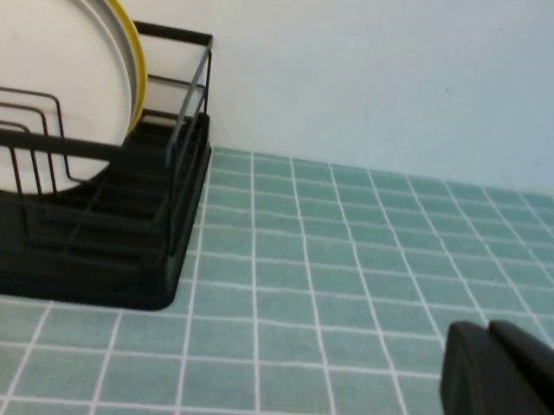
the surface at (141, 291) camera depth: 34.9 centimeters.
camera-to-surface at (450, 401) distance: 10.8 centimeters.
lens-to-surface at (67, 342) distance: 32.2 centimeters.
